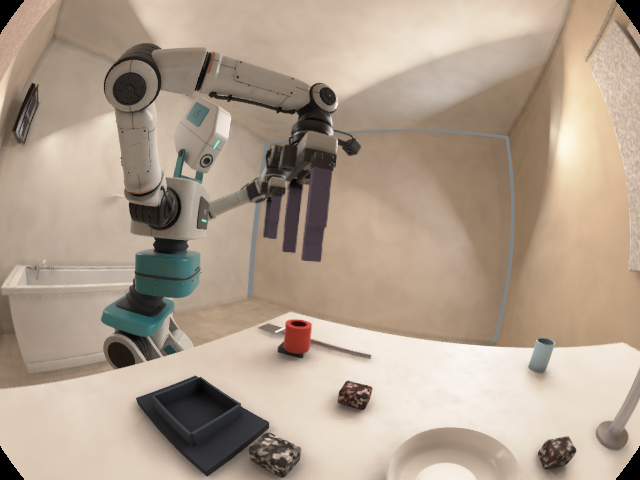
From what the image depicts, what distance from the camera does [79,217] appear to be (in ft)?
3.982

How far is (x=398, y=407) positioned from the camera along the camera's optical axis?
22.1 cm

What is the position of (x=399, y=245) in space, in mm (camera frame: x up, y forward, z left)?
(-67, 2665, -962)

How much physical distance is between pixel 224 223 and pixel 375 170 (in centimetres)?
213.7

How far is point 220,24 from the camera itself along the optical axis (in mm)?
1070

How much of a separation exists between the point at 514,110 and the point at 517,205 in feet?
3.441

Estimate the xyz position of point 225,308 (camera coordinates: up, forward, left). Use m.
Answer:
(-0.932, 2.848, 1.286)

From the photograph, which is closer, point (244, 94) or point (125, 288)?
point (244, 94)

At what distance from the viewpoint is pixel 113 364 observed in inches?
16.28

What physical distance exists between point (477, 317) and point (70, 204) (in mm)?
4363

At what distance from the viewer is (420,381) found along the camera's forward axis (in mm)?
279

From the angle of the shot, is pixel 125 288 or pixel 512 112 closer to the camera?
pixel 125 288

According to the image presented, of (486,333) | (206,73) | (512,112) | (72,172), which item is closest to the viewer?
(206,73)

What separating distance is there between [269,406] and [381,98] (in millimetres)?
2577

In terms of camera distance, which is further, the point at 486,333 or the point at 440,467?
the point at 486,333

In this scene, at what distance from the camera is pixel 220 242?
2907 millimetres

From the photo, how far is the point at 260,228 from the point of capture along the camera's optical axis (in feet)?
11.707

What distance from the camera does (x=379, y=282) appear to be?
2.746 m

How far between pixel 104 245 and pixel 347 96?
2.866m

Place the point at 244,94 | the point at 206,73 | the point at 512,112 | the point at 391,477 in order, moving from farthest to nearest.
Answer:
the point at 512,112 > the point at 244,94 > the point at 206,73 > the point at 391,477

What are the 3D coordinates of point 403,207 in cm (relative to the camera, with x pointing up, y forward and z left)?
(39.7, 266.2, -102.1)

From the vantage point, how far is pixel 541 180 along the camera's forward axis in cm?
129.5

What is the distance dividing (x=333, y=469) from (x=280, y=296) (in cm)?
334.3
